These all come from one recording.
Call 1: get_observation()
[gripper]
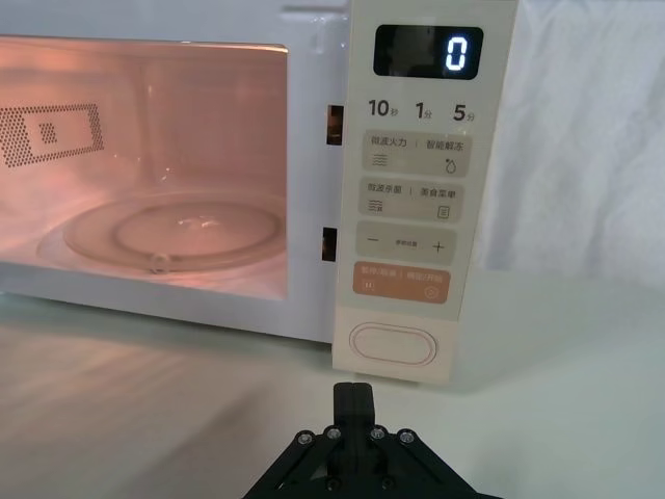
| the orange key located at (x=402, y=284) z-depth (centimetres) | 25.2 |
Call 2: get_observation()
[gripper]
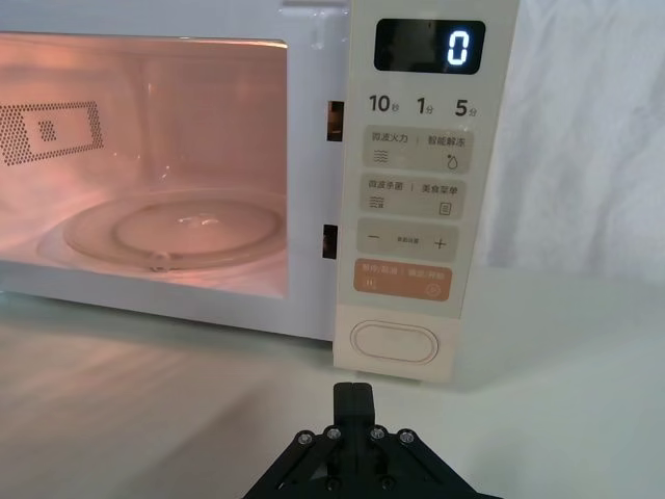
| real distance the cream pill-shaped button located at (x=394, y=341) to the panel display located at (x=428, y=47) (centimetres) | 17.3 |
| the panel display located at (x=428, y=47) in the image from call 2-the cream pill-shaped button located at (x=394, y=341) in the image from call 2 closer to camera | panel display |
